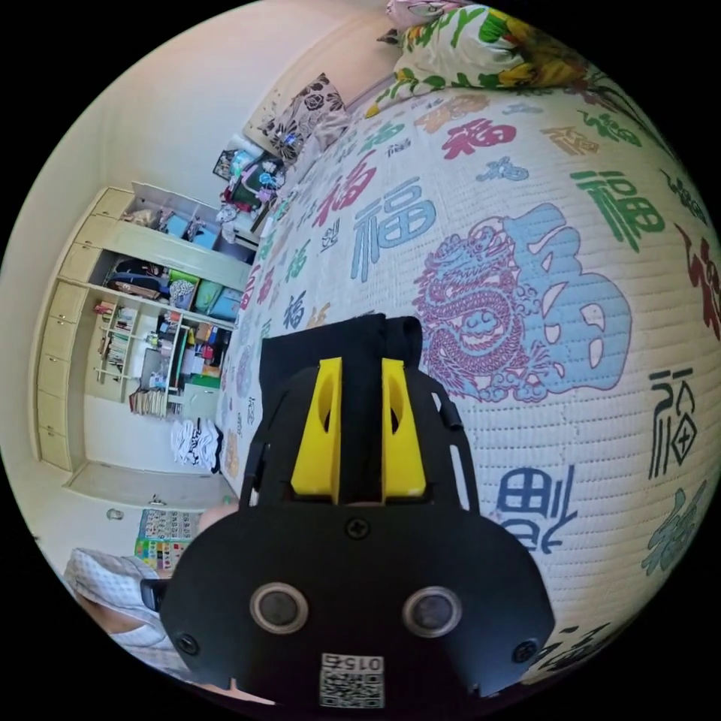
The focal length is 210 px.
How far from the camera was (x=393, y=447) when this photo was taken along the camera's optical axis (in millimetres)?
70

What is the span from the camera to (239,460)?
48.4 centimetres

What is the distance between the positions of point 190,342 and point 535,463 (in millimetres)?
2737

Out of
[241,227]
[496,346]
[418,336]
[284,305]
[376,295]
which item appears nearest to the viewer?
[496,346]

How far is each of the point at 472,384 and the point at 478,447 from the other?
43 mm

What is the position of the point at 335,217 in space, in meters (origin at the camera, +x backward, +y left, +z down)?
(-0.334, 0.048, -0.275)

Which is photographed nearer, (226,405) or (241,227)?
(226,405)

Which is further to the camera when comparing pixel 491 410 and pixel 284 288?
pixel 284 288

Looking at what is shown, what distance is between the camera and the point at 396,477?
0.202 ft

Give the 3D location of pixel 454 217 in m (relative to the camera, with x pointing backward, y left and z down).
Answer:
(-0.165, -0.091, -0.145)

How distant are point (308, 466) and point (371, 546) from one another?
0.108ft

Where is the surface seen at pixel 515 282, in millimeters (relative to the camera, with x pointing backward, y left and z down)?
(-121, -111, -60)

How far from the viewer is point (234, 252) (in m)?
2.107

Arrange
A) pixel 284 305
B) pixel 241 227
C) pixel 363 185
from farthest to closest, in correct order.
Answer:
pixel 241 227 > pixel 284 305 > pixel 363 185

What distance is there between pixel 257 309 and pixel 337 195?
1.324 ft

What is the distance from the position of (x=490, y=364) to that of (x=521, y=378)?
23 mm

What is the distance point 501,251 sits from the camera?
0.427 ft

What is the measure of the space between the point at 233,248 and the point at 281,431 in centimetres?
291.4

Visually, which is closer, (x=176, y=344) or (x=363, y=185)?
(x=363, y=185)

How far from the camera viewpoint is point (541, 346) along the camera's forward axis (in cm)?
10.5

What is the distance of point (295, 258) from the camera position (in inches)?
16.71

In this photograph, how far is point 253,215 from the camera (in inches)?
55.77

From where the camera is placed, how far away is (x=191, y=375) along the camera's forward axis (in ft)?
6.283
